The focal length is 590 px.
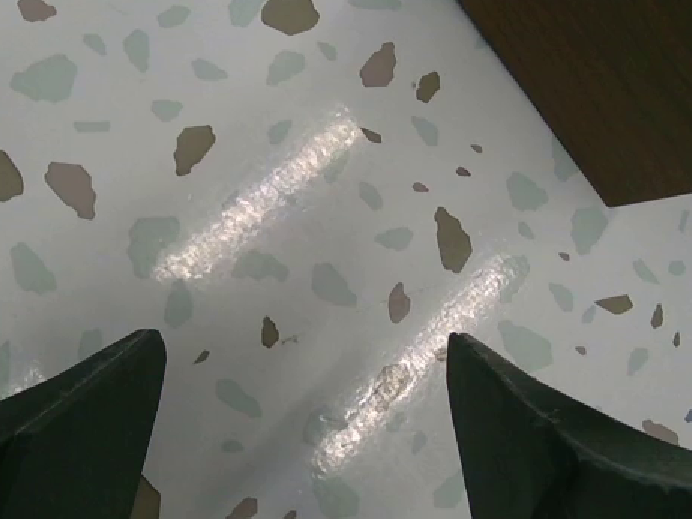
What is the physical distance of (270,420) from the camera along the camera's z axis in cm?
19.6

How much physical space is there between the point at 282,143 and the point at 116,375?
113 mm

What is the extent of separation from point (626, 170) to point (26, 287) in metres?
0.217

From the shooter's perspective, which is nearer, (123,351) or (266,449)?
(123,351)

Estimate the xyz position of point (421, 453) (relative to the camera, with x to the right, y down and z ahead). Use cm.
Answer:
(2.7, 7.0, 21.1)

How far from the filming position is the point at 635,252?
249mm

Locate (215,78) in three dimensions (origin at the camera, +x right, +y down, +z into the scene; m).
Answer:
(-0.045, -0.062, 0.199)

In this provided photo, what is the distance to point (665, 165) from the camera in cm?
21.2

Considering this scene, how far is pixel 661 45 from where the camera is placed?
19.0cm

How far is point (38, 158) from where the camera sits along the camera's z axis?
180mm

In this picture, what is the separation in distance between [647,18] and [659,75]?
0.020m

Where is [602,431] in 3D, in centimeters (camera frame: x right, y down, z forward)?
(3.8, 2.5, 8.6)

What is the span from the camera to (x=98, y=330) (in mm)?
181

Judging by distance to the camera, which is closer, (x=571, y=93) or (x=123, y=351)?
(x=123, y=351)

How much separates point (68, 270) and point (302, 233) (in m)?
0.076

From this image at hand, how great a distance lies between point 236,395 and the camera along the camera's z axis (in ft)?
0.633

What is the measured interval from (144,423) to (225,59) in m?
0.127

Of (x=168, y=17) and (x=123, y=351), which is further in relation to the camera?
(x=168, y=17)

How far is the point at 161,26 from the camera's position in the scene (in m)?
0.195

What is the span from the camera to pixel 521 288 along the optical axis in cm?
23.0

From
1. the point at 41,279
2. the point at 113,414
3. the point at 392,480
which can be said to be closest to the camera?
the point at 113,414

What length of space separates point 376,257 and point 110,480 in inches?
4.83

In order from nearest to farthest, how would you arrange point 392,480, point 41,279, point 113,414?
point 113,414 → point 41,279 → point 392,480
